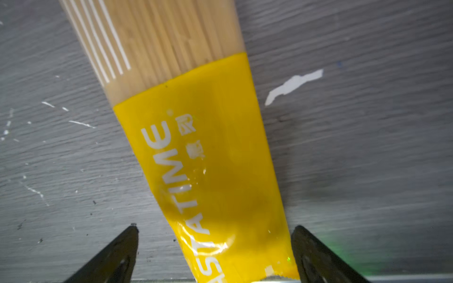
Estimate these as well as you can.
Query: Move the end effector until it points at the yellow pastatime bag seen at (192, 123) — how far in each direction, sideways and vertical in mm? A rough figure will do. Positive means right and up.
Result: [-13, +62]
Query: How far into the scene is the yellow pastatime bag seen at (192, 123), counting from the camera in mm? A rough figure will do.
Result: 76
